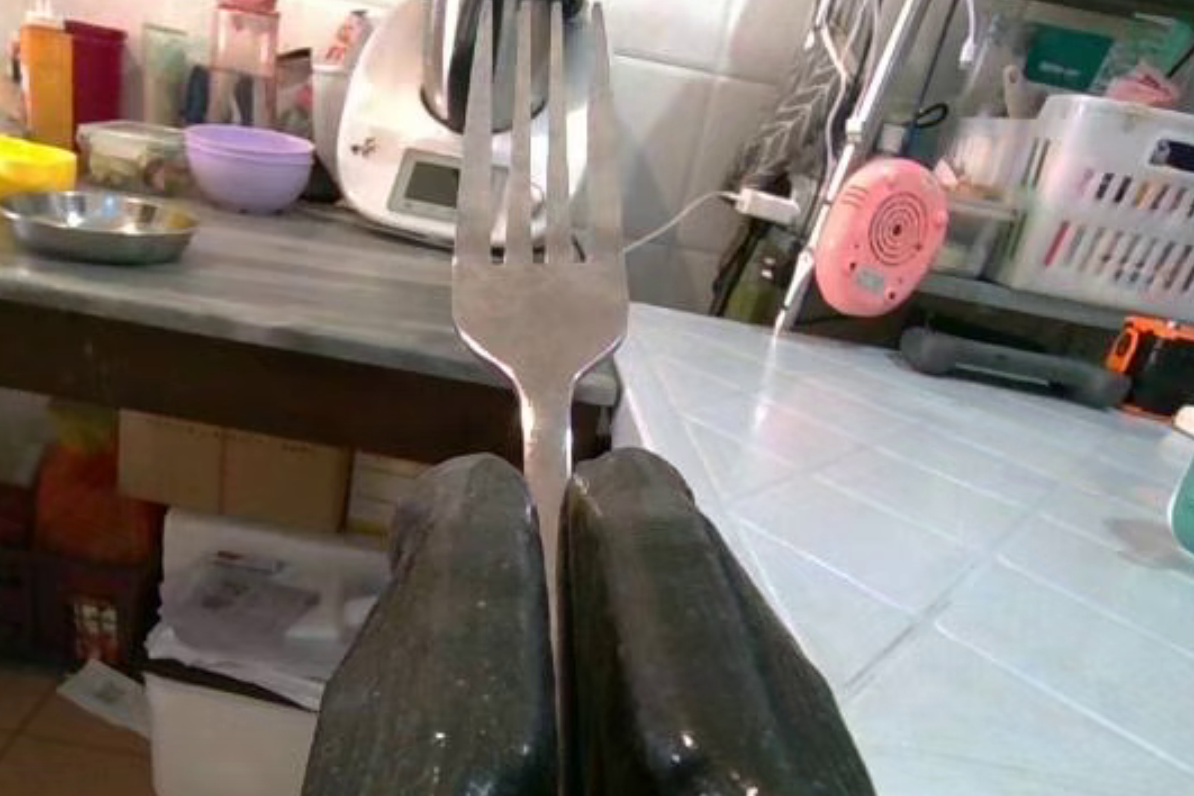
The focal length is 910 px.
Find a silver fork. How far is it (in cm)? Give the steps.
Position in the image: (549, 315)
Edge pixels: (459, 333), (623, 333)
Span in pixels = 623 - 459 = 164 px
True span ≈ 2.1 cm
Distance = focal length * true span / span in pixels = 910 * 2.1 / 164 = 11.7 cm
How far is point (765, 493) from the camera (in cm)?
48.7
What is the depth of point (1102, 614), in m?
0.416
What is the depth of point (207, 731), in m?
1.025
